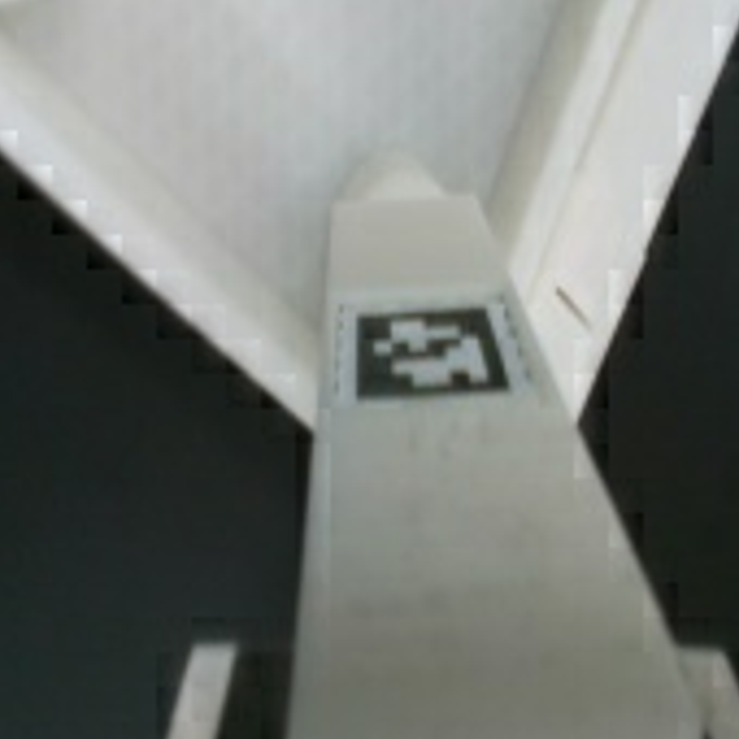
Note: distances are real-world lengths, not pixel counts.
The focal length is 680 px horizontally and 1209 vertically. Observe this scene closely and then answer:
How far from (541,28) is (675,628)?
0.118 meters

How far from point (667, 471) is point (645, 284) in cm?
3.5

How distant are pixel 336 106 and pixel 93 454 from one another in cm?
8.2

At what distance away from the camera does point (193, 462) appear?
190mm

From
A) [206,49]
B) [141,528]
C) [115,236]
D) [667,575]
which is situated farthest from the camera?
[667,575]

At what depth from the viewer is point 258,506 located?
19.4 cm

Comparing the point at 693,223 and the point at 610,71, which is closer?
the point at 610,71

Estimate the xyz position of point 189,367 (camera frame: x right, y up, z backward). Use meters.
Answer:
(-0.048, 0.000, -0.185)

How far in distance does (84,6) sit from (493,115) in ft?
0.332

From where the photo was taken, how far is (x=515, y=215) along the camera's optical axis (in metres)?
0.166

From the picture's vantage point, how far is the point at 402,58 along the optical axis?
0.174 m

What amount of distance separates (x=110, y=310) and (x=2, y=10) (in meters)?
0.046

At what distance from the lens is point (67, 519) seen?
7.43 inches

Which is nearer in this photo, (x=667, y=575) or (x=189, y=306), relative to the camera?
(x=189, y=306)

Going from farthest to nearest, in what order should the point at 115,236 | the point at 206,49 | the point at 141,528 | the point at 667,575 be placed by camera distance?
the point at 667,575
the point at 141,528
the point at 206,49
the point at 115,236

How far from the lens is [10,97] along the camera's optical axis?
142 mm

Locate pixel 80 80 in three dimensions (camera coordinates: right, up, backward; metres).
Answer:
(-0.068, 0.039, -0.167)

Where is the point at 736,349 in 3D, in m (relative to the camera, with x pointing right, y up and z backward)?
(0.111, 0.003, -0.203)

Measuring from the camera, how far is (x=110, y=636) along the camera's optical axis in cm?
19.6

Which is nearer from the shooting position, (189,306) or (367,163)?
(189,306)

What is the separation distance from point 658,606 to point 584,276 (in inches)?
3.34

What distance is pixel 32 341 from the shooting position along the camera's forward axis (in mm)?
179

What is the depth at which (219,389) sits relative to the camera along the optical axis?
18.7 centimetres
